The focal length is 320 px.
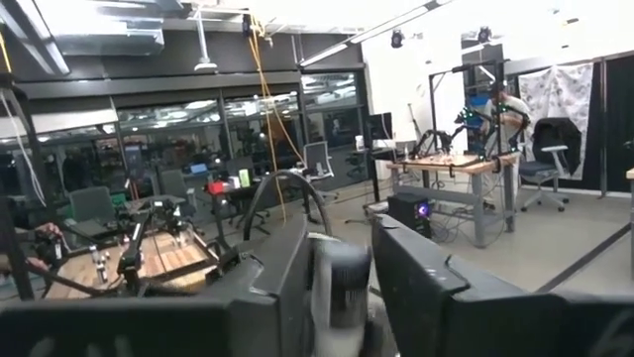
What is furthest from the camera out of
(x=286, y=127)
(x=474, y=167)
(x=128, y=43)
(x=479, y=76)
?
(x=286, y=127)

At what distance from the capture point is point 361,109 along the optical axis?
18.418ft

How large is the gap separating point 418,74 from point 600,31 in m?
2.170

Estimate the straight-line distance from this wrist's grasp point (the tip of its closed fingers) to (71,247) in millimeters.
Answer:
2584

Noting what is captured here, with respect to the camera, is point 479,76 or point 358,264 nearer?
point 358,264

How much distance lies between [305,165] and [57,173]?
3.215 m

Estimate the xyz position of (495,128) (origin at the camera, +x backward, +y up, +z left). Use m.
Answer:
(-3.264, 0.479, -1.835)

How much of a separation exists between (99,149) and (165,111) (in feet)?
2.877

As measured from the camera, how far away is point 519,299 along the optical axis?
0.143ft

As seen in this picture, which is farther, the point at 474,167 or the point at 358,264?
the point at 474,167

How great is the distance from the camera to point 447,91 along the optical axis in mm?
3771

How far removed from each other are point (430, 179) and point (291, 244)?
3821mm

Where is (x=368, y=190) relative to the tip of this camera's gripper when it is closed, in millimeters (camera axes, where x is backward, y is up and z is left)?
(-5673, -255, -927)

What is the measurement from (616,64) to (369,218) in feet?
10.969

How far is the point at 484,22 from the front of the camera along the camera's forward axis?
488.1 centimetres

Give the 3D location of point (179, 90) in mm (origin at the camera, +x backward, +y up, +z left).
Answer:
(-4143, 1091, 1749)

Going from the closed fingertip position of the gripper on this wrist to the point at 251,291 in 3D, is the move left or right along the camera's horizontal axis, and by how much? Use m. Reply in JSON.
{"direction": "left", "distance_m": 0.023}

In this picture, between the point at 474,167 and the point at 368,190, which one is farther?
the point at 368,190

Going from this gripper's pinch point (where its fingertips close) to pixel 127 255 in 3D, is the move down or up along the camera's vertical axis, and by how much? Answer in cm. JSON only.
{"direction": "down", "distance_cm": 34.9}

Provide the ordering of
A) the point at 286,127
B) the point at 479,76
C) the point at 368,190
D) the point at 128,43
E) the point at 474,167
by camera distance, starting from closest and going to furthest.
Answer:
the point at 474,167 → the point at 128,43 → the point at 479,76 → the point at 286,127 → the point at 368,190

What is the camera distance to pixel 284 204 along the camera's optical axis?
5605 millimetres

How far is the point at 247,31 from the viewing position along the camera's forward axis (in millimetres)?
4273

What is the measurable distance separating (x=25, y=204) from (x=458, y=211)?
4.483 metres

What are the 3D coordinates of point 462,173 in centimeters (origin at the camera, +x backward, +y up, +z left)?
(-305.8, 2.4, -139.3)

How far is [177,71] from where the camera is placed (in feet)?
13.336

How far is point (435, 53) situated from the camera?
488.9cm

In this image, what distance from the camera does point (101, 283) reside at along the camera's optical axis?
147.8cm
